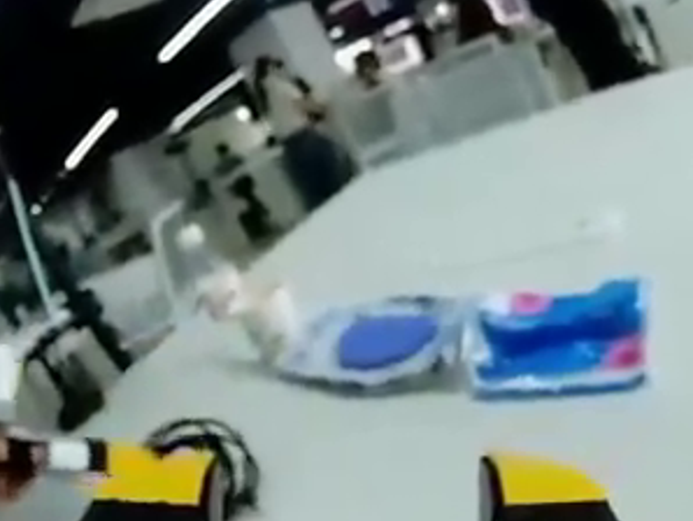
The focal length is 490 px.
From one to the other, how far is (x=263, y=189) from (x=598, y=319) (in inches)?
178.42

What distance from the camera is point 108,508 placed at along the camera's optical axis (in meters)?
0.077

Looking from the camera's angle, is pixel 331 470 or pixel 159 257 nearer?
pixel 331 470

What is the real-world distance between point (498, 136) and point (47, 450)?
935mm

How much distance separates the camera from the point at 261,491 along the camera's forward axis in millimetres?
350

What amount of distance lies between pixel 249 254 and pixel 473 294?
439.4cm

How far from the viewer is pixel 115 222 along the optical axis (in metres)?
4.703

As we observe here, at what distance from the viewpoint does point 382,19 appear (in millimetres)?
3523

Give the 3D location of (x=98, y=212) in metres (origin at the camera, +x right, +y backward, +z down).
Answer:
(-2.564, -4.638, -0.476)

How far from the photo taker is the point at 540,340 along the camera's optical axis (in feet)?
1.067

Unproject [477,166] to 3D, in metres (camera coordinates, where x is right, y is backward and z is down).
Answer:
(0.233, -0.839, -0.165)

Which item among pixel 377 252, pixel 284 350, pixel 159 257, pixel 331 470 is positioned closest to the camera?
pixel 331 470

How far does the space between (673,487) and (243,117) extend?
5012mm

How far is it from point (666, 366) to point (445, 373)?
0.571ft

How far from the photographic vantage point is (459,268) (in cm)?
53.2

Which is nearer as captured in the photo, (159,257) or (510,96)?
(510,96)

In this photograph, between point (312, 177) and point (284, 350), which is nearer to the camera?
point (284, 350)

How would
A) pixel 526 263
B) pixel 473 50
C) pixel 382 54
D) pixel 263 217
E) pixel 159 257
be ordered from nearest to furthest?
pixel 526 263 < pixel 159 257 < pixel 473 50 < pixel 382 54 < pixel 263 217

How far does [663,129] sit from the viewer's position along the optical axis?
0.555 metres

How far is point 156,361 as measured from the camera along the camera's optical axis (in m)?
0.765

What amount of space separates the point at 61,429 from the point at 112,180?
4614mm

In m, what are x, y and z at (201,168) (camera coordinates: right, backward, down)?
(-1.506, -4.901, -0.948)

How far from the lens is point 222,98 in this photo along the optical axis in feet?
15.646
